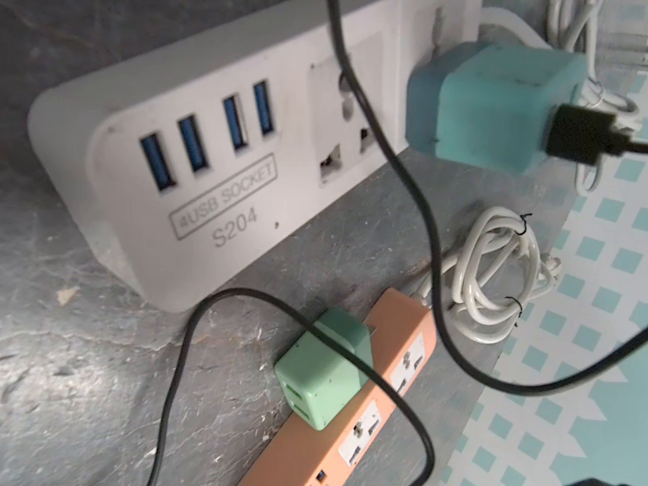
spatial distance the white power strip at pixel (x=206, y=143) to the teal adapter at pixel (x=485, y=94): 0.088 metres
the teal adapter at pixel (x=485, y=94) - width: 0.046 metres
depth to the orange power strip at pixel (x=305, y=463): 0.217 metres
